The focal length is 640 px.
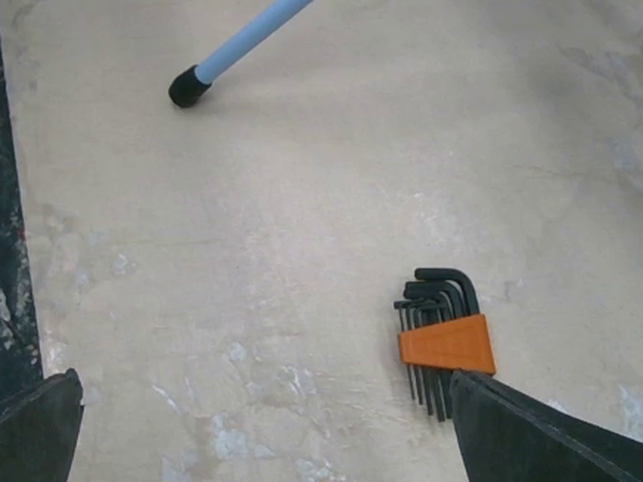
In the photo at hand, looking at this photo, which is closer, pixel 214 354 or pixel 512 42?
pixel 214 354

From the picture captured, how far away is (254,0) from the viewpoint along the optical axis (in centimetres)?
45.7

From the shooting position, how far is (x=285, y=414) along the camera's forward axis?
0.33m

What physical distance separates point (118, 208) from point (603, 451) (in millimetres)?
337

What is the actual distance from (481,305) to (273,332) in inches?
4.48

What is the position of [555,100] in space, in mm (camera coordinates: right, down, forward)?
(147, -89, 415)

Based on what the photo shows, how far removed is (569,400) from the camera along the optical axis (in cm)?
33.3

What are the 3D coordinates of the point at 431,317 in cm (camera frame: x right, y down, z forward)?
(5.6, 4.0, 33.9)

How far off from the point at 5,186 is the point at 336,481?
26.8cm

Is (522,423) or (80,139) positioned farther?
(80,139)

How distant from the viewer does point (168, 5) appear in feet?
1.50

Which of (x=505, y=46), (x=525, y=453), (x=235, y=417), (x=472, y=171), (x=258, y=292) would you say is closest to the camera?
(x=525, y=453)

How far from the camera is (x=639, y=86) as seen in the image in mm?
419

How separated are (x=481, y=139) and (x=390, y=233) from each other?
88 mm

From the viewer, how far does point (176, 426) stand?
0.33 m

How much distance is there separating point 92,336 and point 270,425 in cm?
11.1

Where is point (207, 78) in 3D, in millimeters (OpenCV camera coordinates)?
(-72, -101, 395)

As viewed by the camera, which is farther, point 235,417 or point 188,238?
point 188,238

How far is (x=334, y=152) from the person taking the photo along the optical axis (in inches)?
15.73

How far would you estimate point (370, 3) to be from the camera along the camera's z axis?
45.4cm

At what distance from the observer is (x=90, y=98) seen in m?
0.42

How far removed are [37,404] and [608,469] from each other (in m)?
0.09

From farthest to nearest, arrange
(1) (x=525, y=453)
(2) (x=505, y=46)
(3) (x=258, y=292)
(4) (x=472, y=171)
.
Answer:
(2) (x=505, y=46)
(4) (x=472, y=171)
(3) (x=258, y=292)
(1) (x=525, y=453)
